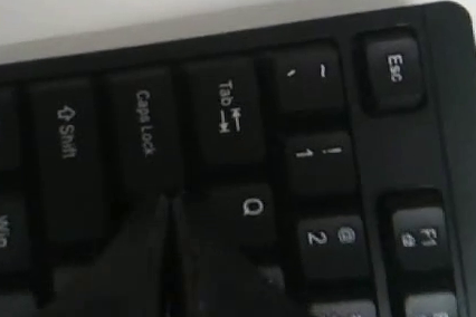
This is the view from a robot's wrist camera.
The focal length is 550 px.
- Tell me how far into the scene the keyboard @ (x=332, y=136) sits, measured from the camera.
A: 0.180 meters B: 0.124 meters
- B: 0.124 meters
- Gripper pointing at the keyboard @ (x=332, y=136) with under 0.03 meters of offset from its axis?
A: Yes B: No
- B: No
